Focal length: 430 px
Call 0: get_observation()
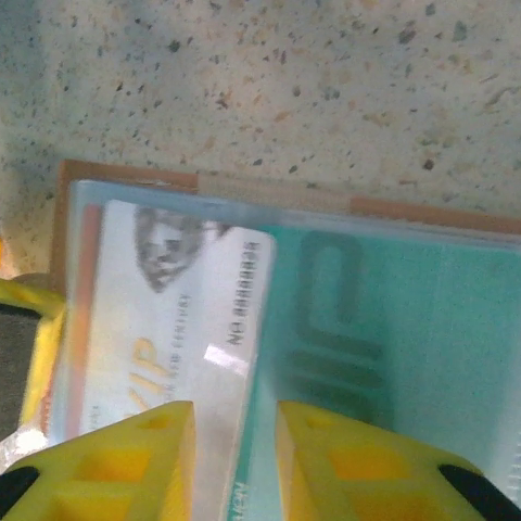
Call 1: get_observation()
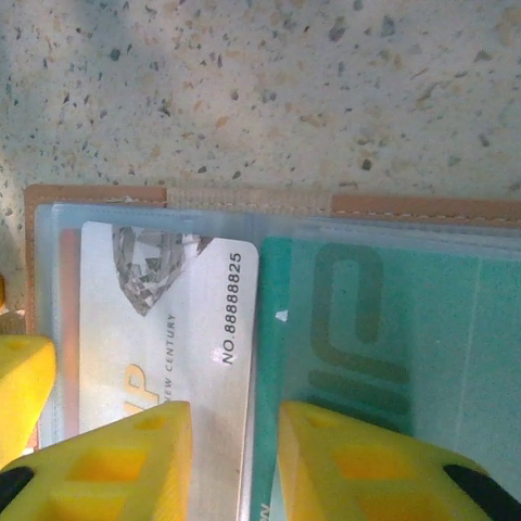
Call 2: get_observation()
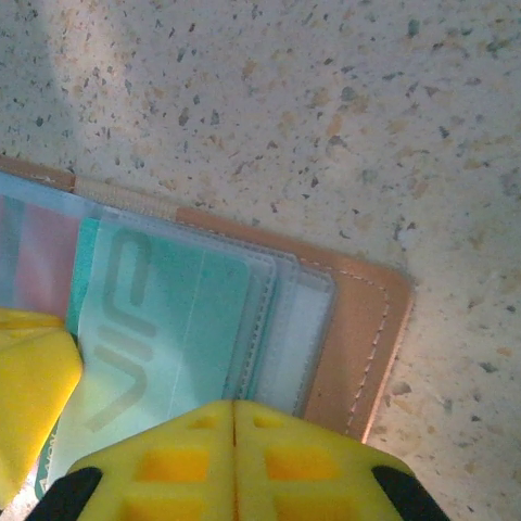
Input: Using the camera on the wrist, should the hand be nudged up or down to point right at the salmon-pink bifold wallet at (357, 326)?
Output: up
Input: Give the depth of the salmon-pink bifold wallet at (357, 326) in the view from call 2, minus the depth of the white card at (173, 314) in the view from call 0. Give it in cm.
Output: -2.4
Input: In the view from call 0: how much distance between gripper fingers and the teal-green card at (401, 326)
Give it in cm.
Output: 4.1
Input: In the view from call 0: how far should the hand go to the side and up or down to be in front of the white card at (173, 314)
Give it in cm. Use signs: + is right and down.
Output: [-1.6, -1.2]
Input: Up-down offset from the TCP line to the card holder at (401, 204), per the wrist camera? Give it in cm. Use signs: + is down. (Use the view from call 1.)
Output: -4.7
